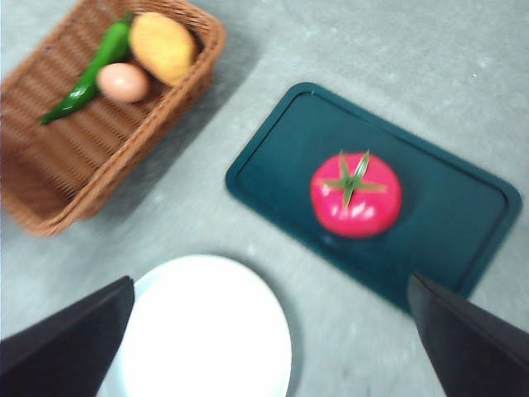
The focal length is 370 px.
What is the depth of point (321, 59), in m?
0.440
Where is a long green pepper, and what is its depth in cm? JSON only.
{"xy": [92, 69], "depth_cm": 42.9}
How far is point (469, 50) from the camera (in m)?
0.416
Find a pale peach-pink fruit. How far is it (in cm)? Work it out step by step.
Pixel: (122, 81)
Opposite edges: (98, 87), (149, 79)
Span in pixels = √((149 − 98)² + (87 − 79)²) = 52 px
True span ≈ 5.7 cm
Depth = focal length × true span / span in pixels = 370 × 5.7 / 52 = 40.6 cm
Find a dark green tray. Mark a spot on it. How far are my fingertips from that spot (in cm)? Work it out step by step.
Where the fingertips would meet: pixel (274, 286), depth ≈ 12.3 cm
Dark green tray: pixel (450, 227), depth ≈ 36.0 cm
Forward = object depth − fingertip depth = 36.0 − 12.3 = 23.7 cm
Right of the fingertips ≈ 17.2 cm
Down from the fingertips ≈ 0.0 cm
Straight-line distance = √(forward² + right² + down²) = √(23.7² + 17.2² + 0.0²) = 29.3 cm
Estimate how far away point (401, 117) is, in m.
0.404
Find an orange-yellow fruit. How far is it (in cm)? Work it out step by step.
Pixel: (161, 45)
Opposite edges: (133, 21), (190, 69)
Span in pixels = √((190 − 133)² + (69 − 21)²) = 75 px
True span ≈ 7.9 cm
Depth = focal length × true span / span in pixels = 370 × 7.9 / 75 = 39.0 cm
